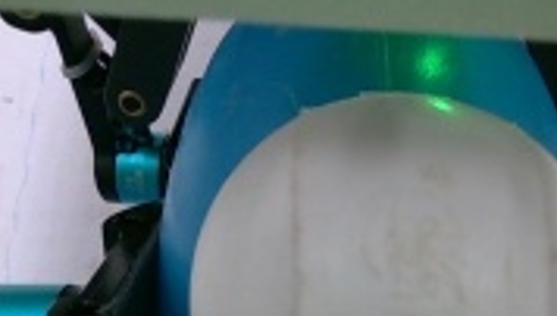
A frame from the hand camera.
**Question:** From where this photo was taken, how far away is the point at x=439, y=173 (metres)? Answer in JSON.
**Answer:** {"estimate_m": 0.064}

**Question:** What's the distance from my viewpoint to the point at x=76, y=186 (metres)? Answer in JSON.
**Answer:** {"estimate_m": 0.285}

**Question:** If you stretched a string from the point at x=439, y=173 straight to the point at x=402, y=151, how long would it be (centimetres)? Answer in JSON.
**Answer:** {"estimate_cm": 0.4}

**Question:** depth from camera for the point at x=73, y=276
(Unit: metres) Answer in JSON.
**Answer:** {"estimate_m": 0.276}

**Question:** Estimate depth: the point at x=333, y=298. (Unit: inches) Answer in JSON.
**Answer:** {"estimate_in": 2.3}

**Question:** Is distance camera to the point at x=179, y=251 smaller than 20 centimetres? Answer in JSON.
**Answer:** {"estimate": true}

